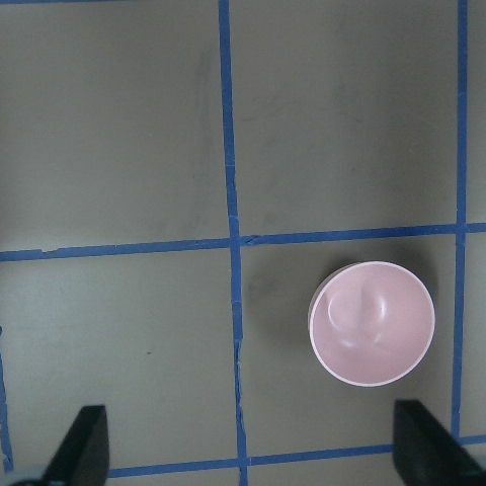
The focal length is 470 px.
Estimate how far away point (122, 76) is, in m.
0.438
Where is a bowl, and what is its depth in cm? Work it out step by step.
Location: (371, 318)
Edges: (372, 261), (372, 386)
Span in pixels = 386 - 261 = 125 px
Real span ≈ 11.9 cm
Depth = focal length × real span / span in pixels = 470 × 11.9 / 125 = 44.7 cm
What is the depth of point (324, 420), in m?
0.503
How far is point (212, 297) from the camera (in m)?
0.475
